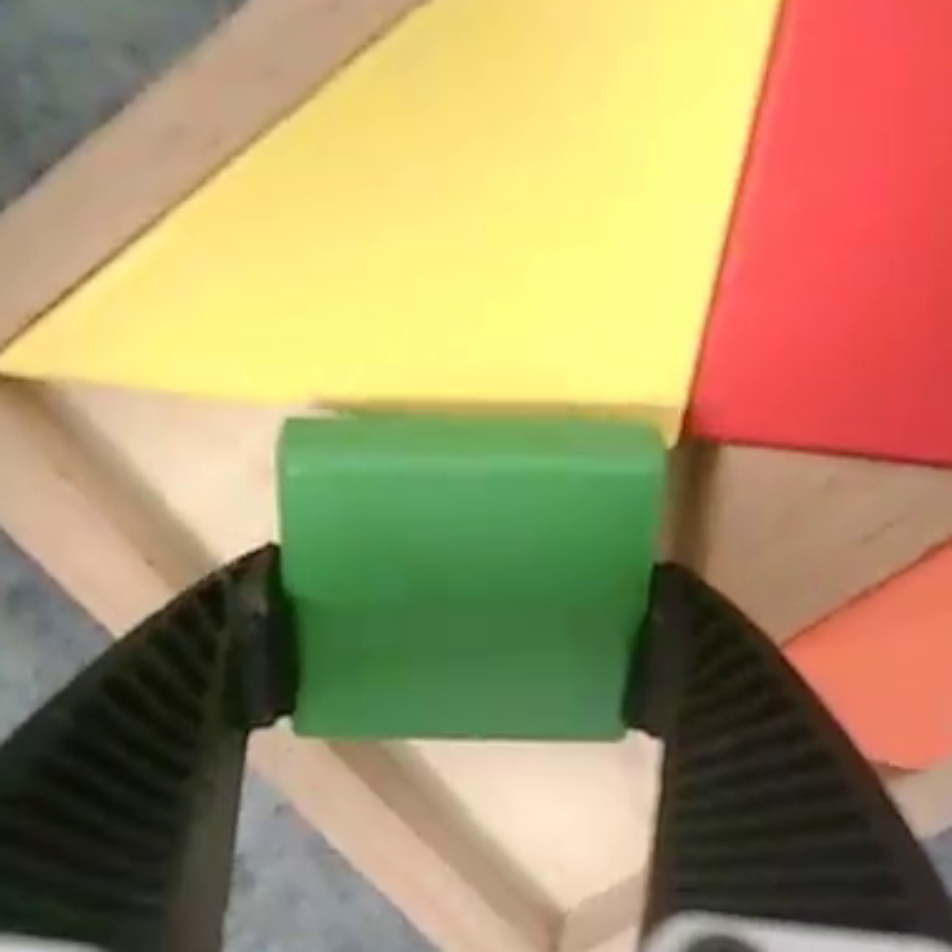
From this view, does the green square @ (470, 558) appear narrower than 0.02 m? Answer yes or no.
No.
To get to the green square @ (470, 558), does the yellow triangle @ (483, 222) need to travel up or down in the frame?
Down.
